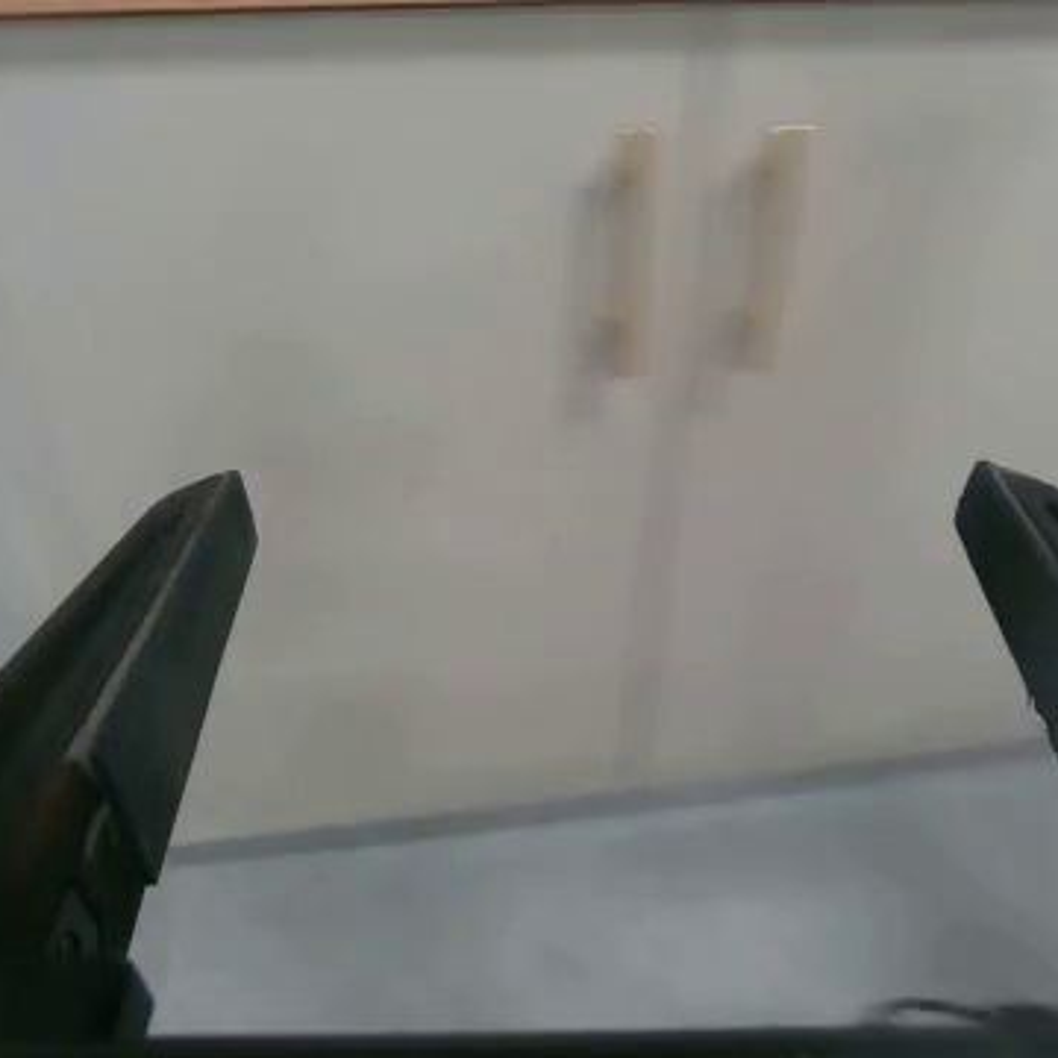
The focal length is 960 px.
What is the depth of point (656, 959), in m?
0.87
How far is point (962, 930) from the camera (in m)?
0.90
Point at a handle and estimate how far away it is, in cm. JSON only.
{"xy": [783, 148], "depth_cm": 52.6}
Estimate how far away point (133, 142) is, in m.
0.47
